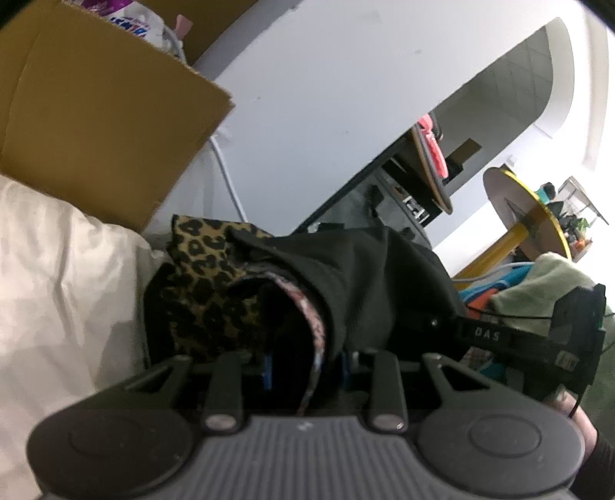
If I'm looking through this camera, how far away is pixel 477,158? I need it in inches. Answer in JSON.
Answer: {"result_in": 102.4}
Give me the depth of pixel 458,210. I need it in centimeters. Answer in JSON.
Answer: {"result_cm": 205.3}
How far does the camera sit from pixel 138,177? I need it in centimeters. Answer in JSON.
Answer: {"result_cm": 24.7}
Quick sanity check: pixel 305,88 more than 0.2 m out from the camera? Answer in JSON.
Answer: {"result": true}
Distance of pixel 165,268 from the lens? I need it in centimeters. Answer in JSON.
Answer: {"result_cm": 25.5}
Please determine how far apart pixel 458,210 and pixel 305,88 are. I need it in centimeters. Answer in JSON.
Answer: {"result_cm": 220.8}
